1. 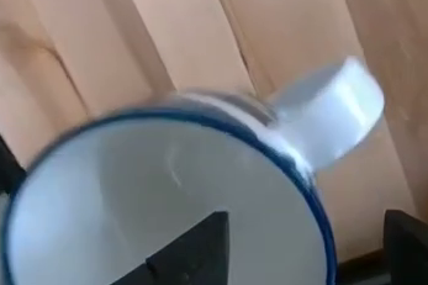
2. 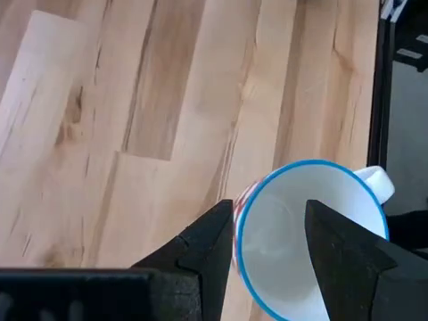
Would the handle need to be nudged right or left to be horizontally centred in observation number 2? left
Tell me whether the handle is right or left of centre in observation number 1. right
